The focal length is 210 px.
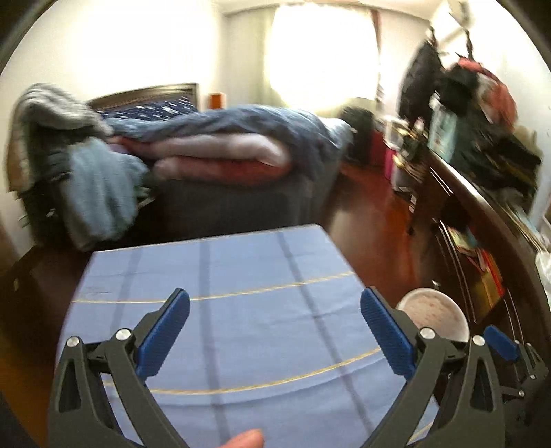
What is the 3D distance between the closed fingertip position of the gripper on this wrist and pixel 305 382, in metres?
0.184

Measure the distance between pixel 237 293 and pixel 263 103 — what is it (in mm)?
3260

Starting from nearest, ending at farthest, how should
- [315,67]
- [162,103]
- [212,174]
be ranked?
1. [212,174]
2. [162,103]
3. [315,67]

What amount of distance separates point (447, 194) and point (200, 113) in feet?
3.766

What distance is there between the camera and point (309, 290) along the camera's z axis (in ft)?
1.127

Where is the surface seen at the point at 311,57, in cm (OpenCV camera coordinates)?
(50.0, -242.0, 224.1)

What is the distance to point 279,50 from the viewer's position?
230.5 centimetres

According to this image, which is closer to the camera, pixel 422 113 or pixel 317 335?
pixel 317 335

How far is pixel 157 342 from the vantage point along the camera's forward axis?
7.0 centimetres

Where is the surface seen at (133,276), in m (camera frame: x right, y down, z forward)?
(-0.285, 0.094, 0.344)

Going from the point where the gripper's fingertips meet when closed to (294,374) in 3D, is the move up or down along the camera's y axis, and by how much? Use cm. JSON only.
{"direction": "down", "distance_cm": 15.2}

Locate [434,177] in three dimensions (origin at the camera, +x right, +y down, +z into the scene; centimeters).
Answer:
(92.9, -30.3, 96.4)

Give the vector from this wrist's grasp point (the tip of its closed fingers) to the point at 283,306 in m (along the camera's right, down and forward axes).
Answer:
(0.012, 0.087, 0.187)

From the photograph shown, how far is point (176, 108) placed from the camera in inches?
73.30

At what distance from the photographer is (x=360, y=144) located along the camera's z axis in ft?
7.959

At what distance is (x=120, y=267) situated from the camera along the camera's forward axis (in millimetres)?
359

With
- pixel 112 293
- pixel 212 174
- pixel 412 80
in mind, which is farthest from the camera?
pixel 412 80

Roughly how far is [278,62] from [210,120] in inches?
109.18

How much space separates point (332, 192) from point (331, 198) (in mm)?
120

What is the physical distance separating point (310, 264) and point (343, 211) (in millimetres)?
1272

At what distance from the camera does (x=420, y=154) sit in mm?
1362

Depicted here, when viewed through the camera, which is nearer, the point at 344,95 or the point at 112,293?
the point at 112,293

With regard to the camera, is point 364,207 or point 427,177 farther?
point 364,207

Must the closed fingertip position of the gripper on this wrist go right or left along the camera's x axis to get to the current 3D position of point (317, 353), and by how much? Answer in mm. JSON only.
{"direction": "right", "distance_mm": 56}

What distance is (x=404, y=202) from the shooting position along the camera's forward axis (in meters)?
1.773

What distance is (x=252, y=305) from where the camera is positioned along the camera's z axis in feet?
1.038

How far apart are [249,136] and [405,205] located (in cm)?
174.3
